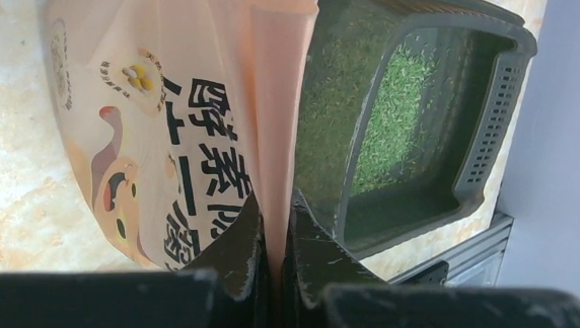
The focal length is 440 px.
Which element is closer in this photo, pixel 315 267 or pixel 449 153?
pixel 315 267

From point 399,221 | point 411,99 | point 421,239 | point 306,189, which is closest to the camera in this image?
point 306,189

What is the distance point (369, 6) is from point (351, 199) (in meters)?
0.27

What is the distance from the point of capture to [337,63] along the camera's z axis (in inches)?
12.63

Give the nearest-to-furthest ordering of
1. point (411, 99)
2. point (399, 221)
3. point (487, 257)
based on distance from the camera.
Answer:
point (399, 221)
point (411, 99)
point (487, 257)

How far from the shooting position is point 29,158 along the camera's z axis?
30.0cm

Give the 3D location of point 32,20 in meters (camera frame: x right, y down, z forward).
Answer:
(-0.165, -0.092, 0.269)

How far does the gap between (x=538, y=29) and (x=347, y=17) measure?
509 millimetres

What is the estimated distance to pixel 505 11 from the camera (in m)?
0.45

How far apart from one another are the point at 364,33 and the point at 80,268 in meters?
0.29

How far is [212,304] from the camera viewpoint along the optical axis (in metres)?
0.03

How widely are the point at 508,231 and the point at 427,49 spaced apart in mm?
520

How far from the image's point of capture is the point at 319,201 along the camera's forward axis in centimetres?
34.7

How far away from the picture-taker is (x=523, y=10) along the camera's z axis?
62.7 cm

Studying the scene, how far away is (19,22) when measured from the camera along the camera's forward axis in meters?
0.27

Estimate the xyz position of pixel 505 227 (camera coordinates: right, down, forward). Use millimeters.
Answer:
(416, 122, 862)

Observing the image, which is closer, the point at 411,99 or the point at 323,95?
the point at 323,95

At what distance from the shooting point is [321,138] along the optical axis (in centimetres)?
33.5

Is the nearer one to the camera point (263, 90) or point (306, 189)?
point (263, 90)

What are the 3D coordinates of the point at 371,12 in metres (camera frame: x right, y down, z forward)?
(0.058, -0.109, 0.311)

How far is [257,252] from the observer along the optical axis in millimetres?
91

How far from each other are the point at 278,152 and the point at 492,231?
2.735 feet

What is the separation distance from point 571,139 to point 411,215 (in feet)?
1.39
